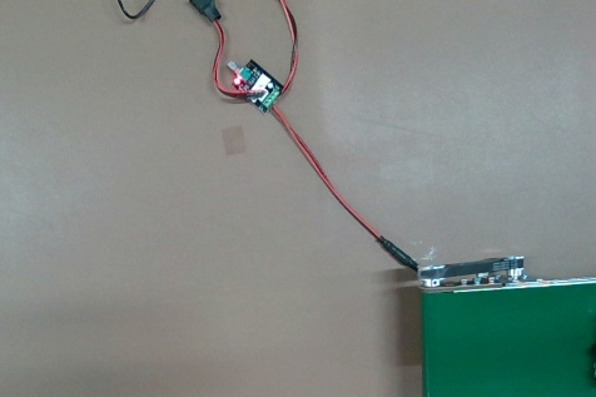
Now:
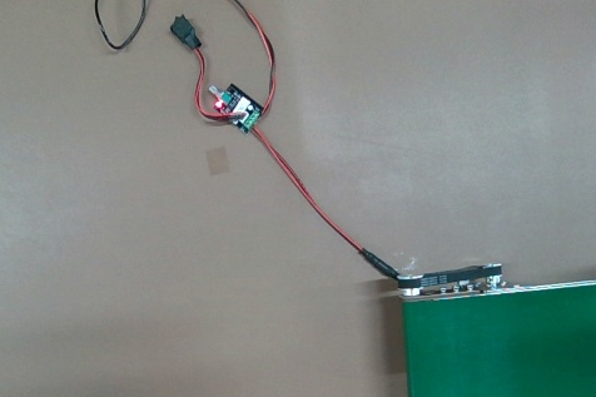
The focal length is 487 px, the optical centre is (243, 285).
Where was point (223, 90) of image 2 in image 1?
[242, 66]
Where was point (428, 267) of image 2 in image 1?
[447, 257]
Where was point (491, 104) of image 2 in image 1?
[520, 90]
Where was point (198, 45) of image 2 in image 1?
[217, 18]
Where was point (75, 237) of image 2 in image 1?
[84, 215]
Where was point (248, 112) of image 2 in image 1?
[268, 90]
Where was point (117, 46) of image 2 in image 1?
[132, 16]
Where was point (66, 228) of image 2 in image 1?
[75, 206]
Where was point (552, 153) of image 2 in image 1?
[581, 143]
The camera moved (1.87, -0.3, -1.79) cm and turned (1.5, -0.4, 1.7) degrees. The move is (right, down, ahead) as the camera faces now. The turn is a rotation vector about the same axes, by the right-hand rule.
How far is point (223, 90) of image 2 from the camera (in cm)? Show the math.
Match in image 1: (242, 66)
Lens distortion: small
With the camera's turn undone = (242, 66) rotated by (-1.5, 0.4, -1.7) degrees = (239, 81)
Parallax in x = 239 − 223 = 16 px
Pixels from centre = 239 − 243 = -4 px
Depth = (focal length × move right − pixels from centre × move ahead) ÷ parallax = (487 × 1.87 − (-4) × (-1.79)) ÷ 16 = (910.69 − 7.16) ÷ 16 = 903.53 ÷ 16 = 56.5 cm
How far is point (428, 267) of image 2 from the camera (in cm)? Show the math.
Match in image 1: (447, 257)
Lens distortion: small
With the camera's turn undone = (447, 257) rotated by (-1.5, 0.4, -1.7) degrees = (450, 264)
Parallax in x = 450 − 428 = 22 px
Pixels from centre = 450 − 243 = 207 px
Depth = (focal length × move right − pixels from centre × move ahead) ÷ parallax = (487 × 1.87 − 207 × (-1.79)) ÷ 22 = (910.69 − (-370.53)) ÷ 22 = 1281.22 ÷ 22 = 58.2 cm
